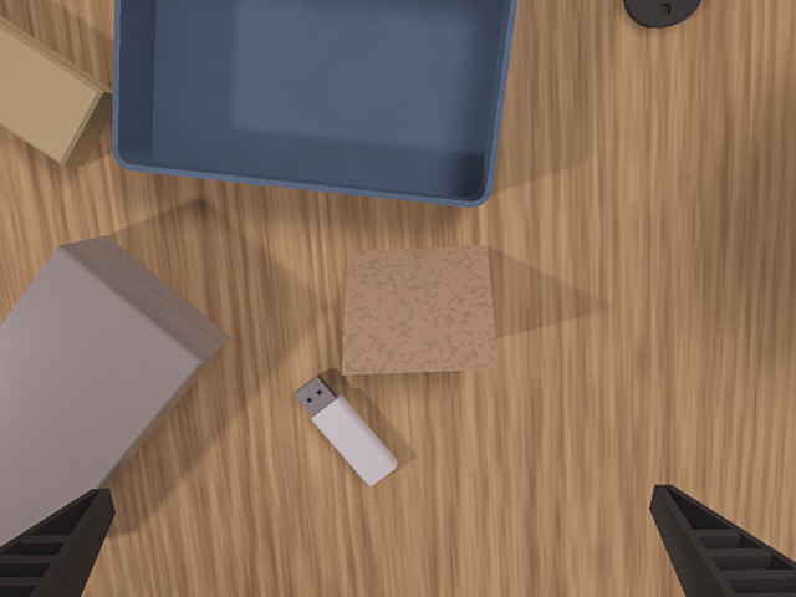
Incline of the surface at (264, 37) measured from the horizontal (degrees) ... 0 degrees
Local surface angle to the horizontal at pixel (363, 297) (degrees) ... 44 degrees
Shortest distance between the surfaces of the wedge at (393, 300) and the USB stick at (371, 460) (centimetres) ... 2 cm
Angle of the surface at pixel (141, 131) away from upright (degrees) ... 0 degrees
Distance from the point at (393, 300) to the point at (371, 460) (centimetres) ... 7 cm
